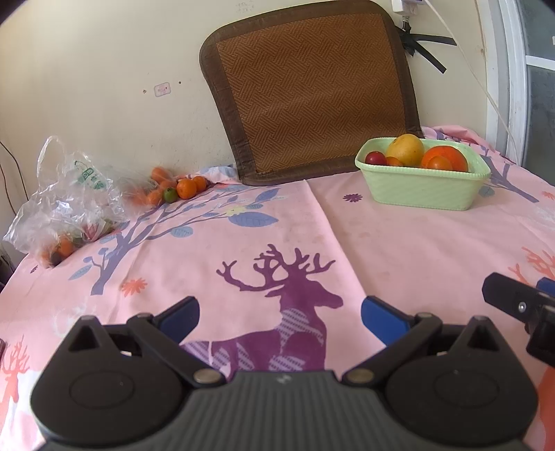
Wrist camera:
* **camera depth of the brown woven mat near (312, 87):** 16.5 inches
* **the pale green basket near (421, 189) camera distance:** 10.3 inches
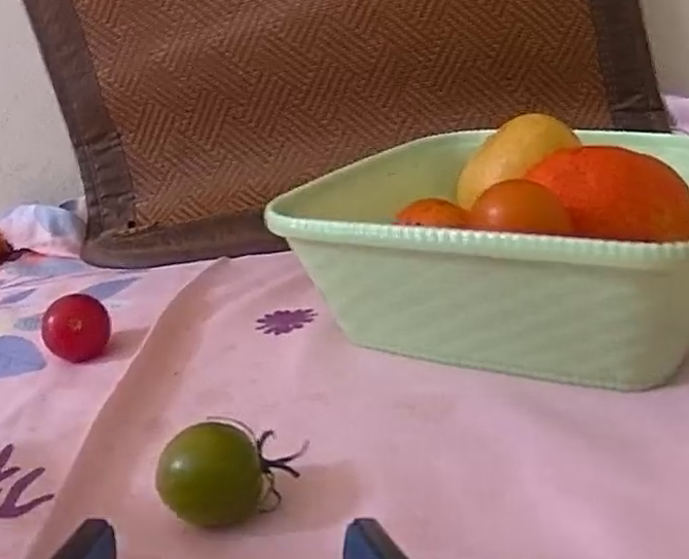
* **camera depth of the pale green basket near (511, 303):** 9.1 inches
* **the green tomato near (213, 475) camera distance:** 7.4 inches
